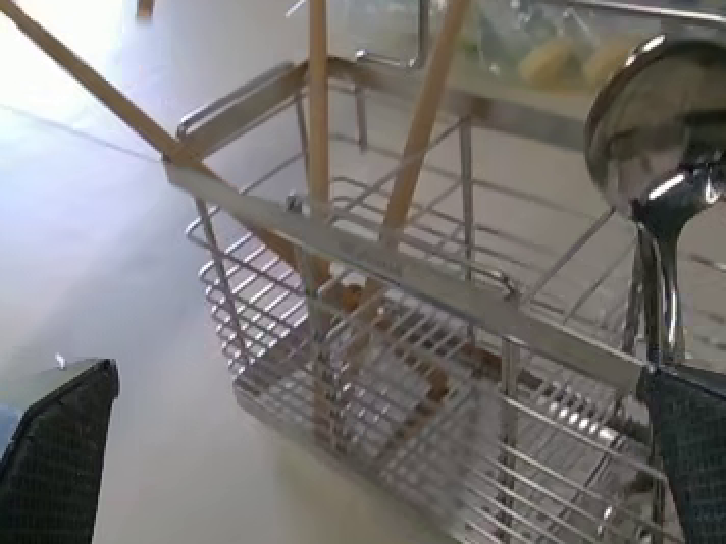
Prompt: Give the pixel coordinates of a spoon.
Response: 676,143

Prompt: Looking at this photo, what's the depth of pixel 308,534?
Response: About 30.5 cm.

